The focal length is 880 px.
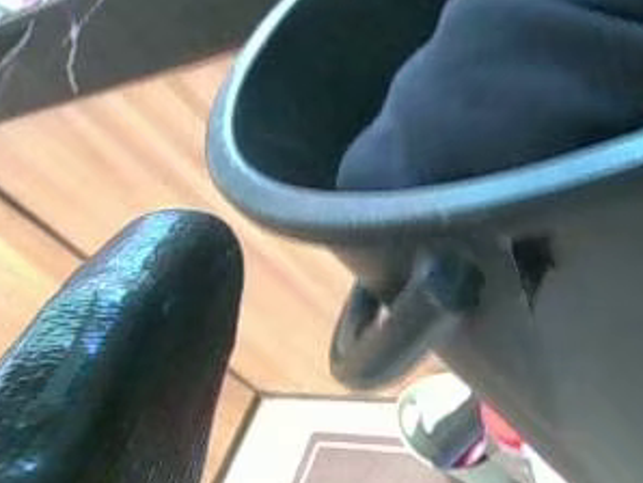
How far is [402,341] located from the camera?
185 mm

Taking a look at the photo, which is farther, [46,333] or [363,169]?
[363,169]

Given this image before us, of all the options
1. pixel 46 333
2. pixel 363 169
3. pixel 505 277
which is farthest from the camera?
pixel 363 169

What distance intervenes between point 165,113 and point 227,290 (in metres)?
0.898

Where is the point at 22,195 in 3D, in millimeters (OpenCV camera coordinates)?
(-382, -63, 1207)

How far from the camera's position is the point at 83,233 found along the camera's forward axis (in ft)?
4.023

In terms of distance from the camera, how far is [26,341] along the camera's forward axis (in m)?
0.075

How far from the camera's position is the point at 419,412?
43.53 inches

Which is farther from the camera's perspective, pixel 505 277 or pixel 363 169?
pixel 363 169

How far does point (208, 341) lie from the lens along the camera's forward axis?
92 mm

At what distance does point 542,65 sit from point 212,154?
107 mm

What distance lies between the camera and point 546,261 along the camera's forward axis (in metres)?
0.166

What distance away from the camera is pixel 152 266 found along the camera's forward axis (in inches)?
3.40

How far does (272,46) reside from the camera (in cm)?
33.9

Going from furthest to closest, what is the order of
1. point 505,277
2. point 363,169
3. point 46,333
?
point 363,169
point 505,277
point 46,333

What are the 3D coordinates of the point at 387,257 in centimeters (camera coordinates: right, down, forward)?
(1.4, 0.3, 18.5)

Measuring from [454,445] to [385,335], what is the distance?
0.921 meters

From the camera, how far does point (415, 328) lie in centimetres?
17.9

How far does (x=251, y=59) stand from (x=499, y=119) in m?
0.140

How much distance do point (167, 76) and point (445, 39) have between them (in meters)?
0.712

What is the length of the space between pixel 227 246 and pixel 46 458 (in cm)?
3.8

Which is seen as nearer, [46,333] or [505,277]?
[46,333]

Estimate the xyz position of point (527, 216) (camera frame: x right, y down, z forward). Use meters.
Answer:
(0.037, -0.004, 0.156)
